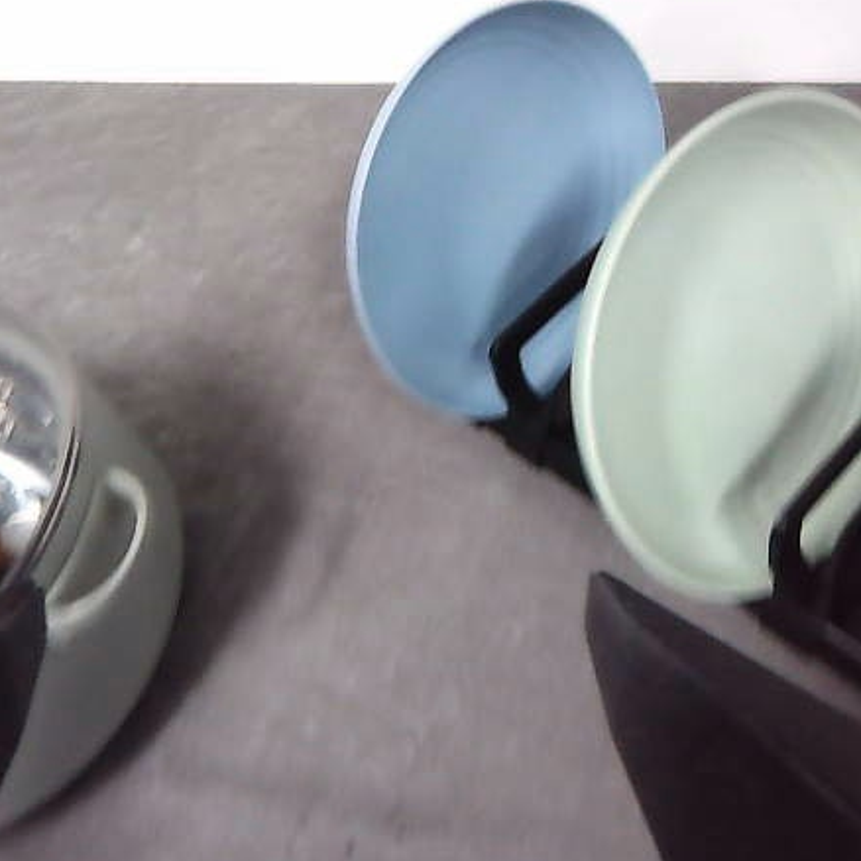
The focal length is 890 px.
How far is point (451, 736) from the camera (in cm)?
40.5
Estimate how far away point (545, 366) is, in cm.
48.1
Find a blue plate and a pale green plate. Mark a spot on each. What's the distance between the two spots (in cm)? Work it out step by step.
Blue plate: pixel (504, 154), depth: about 45.0 cm
Pale green plate: pixel (753, 311), depth: about 38.4 cm
Offset across the image: about 12.6 cm
Depth offset = 45.0 - 38.4 = 6.6 cm
Total distance = sqrt(offset across the image^2 + depth offset^2) = sqrt(12.6^2 + 6.6^2) = 14.2 cm
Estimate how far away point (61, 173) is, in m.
0.800
